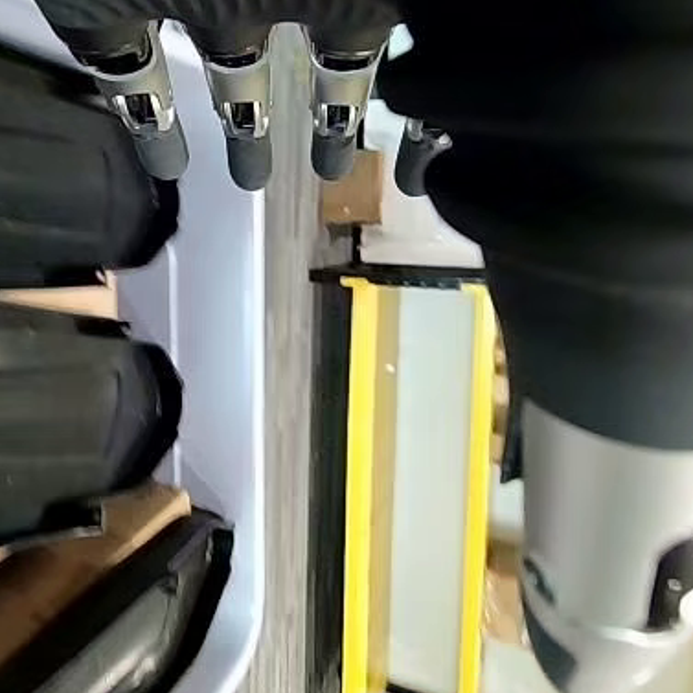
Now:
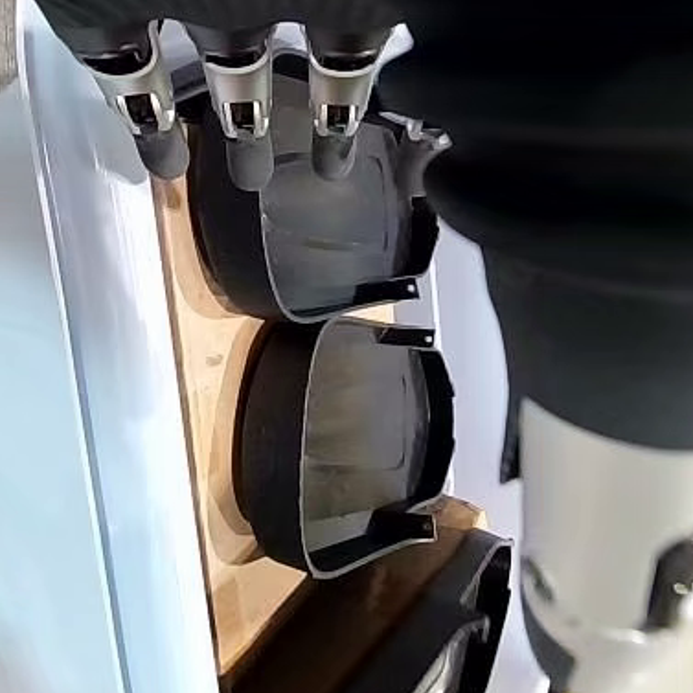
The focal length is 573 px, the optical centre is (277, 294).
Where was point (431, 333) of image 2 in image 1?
[125, 324]
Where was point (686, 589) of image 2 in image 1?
on the gripper
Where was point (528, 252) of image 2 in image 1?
on the gripper
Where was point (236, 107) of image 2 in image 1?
on the gripper
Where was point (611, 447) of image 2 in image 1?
on the gripper
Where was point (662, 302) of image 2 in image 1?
on the gripper
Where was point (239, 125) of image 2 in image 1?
on the gripper
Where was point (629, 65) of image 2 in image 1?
on the gripper
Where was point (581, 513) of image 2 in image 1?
on the gripper
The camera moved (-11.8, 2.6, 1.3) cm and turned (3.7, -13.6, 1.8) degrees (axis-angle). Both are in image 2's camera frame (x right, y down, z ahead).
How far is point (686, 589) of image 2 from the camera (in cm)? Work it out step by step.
Same point in image 1: it moves with the camera, so can't triangulate
Depth: about 6.4 cm
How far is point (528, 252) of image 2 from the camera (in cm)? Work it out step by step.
Same point in image 1: it moves with the camera, so can't triangulate
Depth: about 5.8 cm
